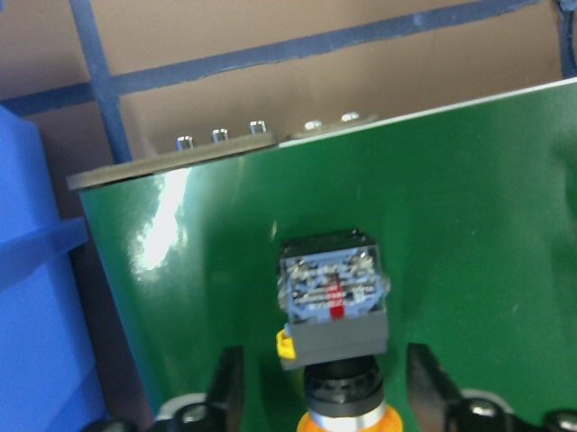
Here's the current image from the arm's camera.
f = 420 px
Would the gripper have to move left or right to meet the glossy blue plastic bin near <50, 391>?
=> left
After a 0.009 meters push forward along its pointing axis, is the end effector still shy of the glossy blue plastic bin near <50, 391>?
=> Yes.
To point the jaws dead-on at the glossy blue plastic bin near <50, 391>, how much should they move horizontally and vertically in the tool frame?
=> 0.119 meters to the left; 0.022 meters down.
